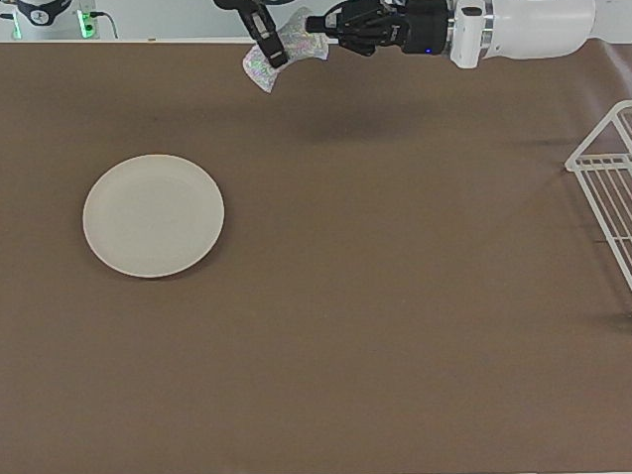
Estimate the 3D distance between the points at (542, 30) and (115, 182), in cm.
67.1
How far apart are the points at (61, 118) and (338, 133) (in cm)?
51.4
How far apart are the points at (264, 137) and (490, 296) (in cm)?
45.7
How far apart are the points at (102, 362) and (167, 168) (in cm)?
33.6
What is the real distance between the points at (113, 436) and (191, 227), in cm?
32.8
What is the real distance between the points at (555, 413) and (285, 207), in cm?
48.2
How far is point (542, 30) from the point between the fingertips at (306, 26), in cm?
29.1
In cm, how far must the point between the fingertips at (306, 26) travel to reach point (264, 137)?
32.6
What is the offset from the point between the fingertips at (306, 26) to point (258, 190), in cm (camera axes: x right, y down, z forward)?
-5.5, 23.3, 22.4
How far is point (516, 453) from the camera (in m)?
0.80
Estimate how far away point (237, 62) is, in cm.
85.5
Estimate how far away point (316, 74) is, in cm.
120.5
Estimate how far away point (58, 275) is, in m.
0.94
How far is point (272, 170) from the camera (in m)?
1.07
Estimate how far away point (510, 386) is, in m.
0.86
